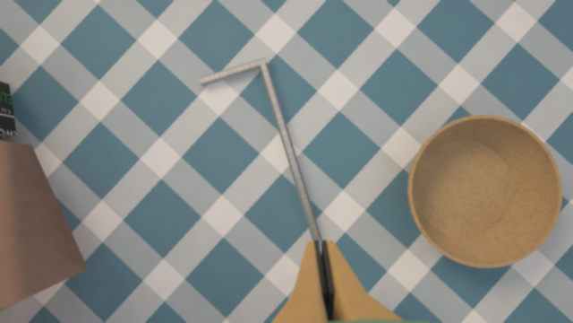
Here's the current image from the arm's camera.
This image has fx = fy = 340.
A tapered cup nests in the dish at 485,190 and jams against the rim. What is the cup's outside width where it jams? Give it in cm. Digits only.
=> 5.0
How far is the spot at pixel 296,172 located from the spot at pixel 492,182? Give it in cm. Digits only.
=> 7.6
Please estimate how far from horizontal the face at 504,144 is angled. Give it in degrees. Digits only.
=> 60
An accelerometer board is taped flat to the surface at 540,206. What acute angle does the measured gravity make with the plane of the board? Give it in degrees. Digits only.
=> 23
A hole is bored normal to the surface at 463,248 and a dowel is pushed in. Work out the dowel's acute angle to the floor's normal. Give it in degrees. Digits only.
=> 62
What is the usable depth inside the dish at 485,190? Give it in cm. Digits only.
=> 1.4
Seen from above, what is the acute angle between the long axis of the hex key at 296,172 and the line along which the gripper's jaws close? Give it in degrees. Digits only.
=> 73
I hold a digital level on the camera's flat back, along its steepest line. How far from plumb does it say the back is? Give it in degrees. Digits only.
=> 88
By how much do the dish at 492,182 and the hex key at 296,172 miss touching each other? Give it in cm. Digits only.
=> 3.5
